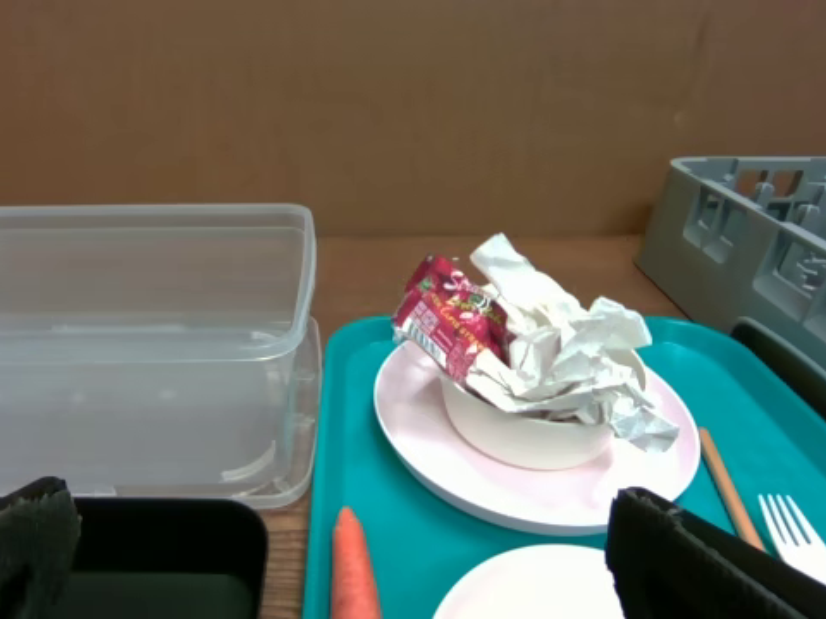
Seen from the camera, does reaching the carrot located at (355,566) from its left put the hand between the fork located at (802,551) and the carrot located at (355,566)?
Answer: no
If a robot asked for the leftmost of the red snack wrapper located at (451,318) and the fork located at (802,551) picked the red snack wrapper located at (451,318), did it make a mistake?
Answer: no
